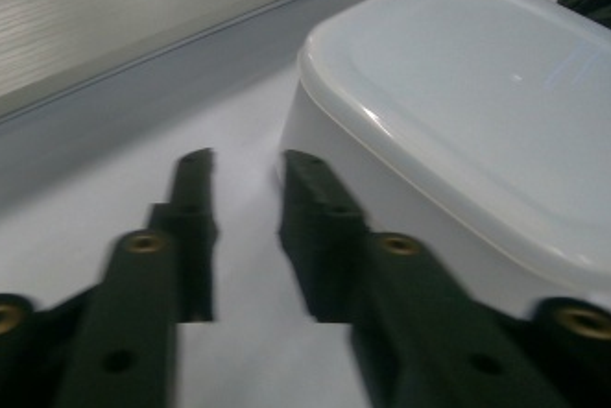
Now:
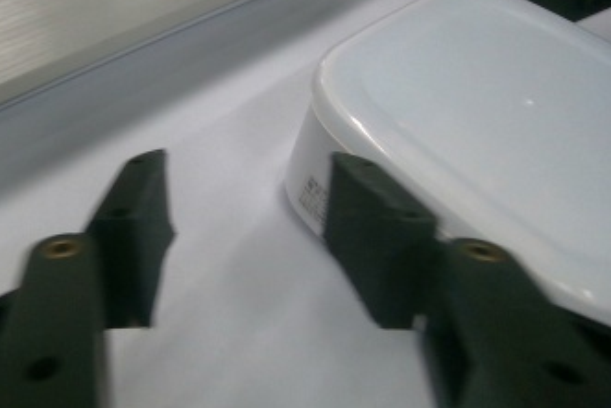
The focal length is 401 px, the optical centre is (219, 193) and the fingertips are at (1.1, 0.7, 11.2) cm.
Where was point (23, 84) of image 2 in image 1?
[36, 91]
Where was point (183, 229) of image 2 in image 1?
[225, 227]
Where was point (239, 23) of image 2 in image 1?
[260, 30]
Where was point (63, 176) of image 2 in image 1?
[91, 179]
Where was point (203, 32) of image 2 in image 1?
[223, 39]
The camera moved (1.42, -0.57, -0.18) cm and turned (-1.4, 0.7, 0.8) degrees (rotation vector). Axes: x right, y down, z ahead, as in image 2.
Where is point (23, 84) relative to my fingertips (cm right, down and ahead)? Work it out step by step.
Same point in image 1: (36, 91)
Lens distortion: small
With the camera's turn undone = (36, 91) rotated by (1.4, -0.7, -0.8) degrees = (27, 83)
Shift in x = 27 - 23 = 4 px, too small to triangulate
Depth by eye ≈ 17.7 cm
Right of the camera = (x - centre x) · depth / focal length = (23 - 219) · 17.7 / 401 = -8.7 cm
Down from the camera = (y - centre y) · depth / focal length = (84 - 193) · 17.7 / 401 = -4.8 cm
From the fingertips = (right, down, depth) - fingertips = (-8.7, -4.8, 17.7) - (1.1, 0.7, 11.2) = (-9.8, -5.5, 6.5) cm
Would the fingertips close on that exact spot? no
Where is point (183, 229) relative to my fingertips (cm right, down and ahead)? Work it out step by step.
Same point in image 1: (225, 227)
Lens distortion: small
With the camera's turn undone = (225, 227) rotated by (1.4, -0.7, -0.8) degrees = (220, 217)
Shift in x = 220 - 183 = 37 px
Pixels from centre = 220 - 219 = 1 px
Depth = (focal length · move right - pixels from centre · move ahead) / shift = (401 · 1.42 - 1 · (-0.18)) / 37 = (569.42 - (-0.18)) / 37 = 569.6 / 37 = 15.4 cm
Right of the camera = (x - centre x) · depth / focal length = (183 - 219) · 15.4 / 401 = -1.4 cm
Down from the camera = (y - centre y) · depth / focal length = (229 - 193) · 15.4 / 401 = 1.4 cm
From the fingertips = (right, down, depth) - fingertips = (-1.4, 1.4, 15.4) - (1.1, 0.7, 11.2) = (-2.5, 0.7, 4.2) cm
Would the fingertips close on that exact spot? no
